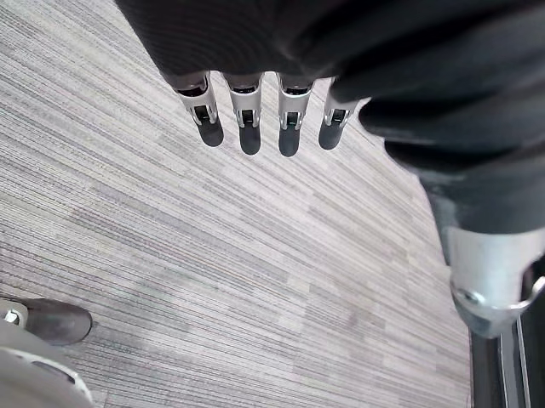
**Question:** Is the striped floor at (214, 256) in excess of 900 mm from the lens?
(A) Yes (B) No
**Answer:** (B) No

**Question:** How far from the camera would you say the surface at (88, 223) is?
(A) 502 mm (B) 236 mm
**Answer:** (A) 502 mm

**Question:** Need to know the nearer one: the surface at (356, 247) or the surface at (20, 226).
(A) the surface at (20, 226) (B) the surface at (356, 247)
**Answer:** (A) the surface at (20, 226)

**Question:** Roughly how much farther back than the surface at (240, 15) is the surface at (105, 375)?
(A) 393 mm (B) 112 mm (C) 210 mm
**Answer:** (A) 393 mm

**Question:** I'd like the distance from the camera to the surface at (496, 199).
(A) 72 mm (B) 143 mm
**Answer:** (A) 72 mm

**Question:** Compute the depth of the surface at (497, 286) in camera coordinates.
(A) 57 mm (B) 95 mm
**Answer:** (B) 95 mm

